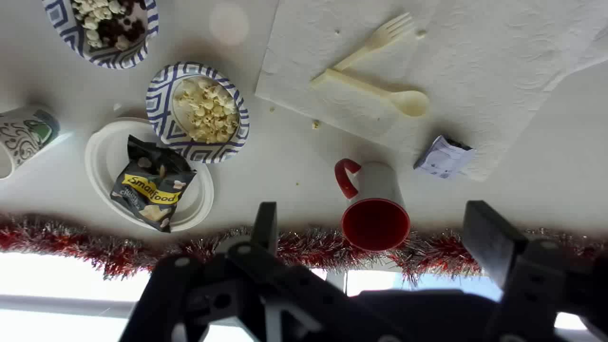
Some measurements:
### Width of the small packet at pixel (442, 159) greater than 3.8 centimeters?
yes

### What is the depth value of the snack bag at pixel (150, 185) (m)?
0.557 meters

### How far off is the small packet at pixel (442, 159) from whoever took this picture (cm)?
49.5 centimeters

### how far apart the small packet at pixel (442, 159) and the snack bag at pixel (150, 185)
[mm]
449 millimeters

